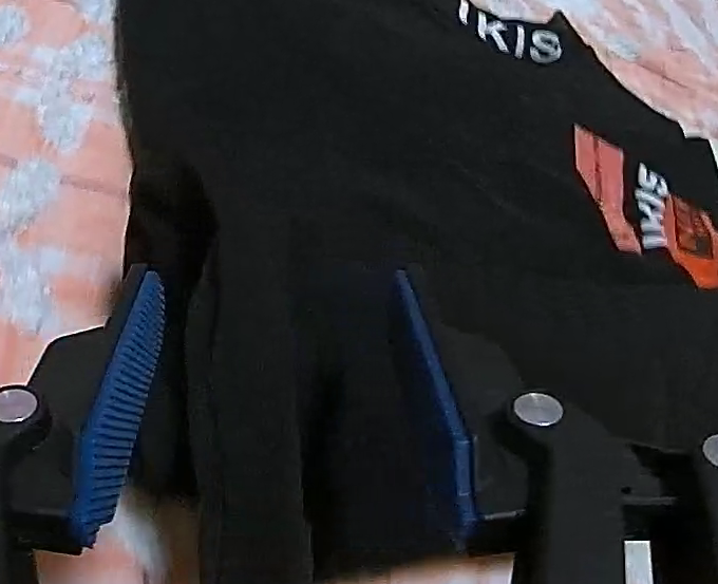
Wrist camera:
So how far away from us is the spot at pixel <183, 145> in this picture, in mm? 192 millimetres
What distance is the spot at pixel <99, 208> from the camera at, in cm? 18.8 centimetres
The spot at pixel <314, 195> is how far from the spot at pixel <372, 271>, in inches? 1.2 inches
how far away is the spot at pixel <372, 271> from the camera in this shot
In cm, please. 20.3 centimetres
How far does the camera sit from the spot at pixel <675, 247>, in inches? 13.5 inches
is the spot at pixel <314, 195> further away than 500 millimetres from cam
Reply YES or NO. NO
